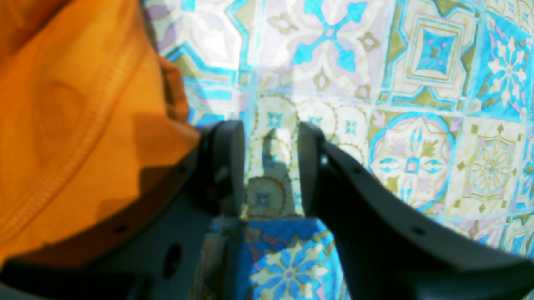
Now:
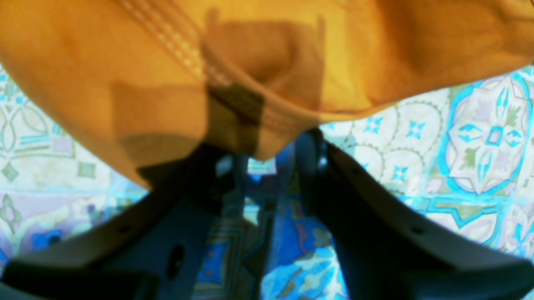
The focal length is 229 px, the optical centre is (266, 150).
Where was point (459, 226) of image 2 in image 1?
hidden
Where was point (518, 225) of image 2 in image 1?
hidden
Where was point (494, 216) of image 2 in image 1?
hidden
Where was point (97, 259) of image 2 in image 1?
on the gripper
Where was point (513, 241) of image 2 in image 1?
hidden
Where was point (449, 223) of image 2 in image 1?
hidden
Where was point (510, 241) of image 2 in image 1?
hidden
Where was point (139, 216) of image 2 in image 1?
on the gripper
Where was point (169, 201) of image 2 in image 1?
on the gripper
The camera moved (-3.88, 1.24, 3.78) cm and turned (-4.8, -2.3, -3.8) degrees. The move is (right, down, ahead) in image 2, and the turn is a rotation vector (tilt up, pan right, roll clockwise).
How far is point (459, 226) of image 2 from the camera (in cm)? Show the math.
Match in image 1: hidden, so can't triangulate
Depth ≈ 14.3 cm
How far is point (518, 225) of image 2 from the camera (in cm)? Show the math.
Match in image 1: hidden, so can't triangulate
Depth ≈ 15.3 cm
